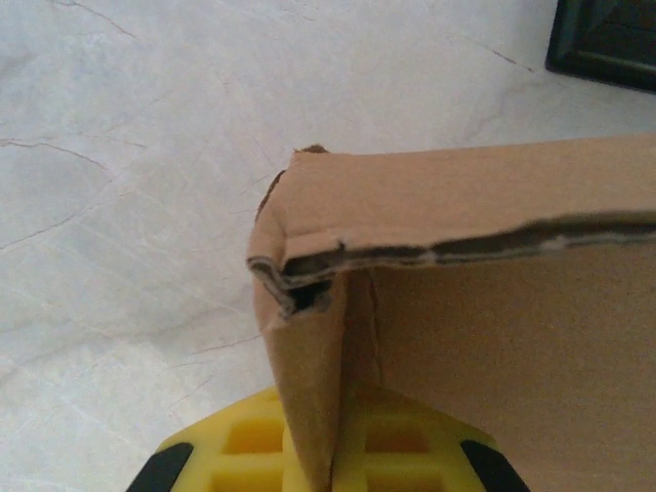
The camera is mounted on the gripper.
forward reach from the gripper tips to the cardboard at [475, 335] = 0.03 metres
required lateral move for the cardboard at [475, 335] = right
